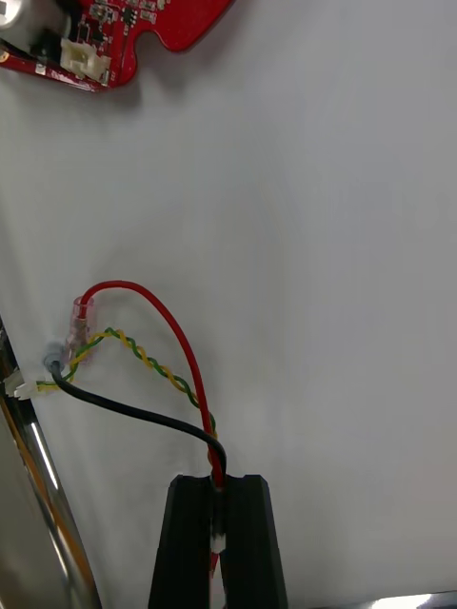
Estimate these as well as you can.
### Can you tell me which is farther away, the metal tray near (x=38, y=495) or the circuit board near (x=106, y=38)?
The metal tray is further.

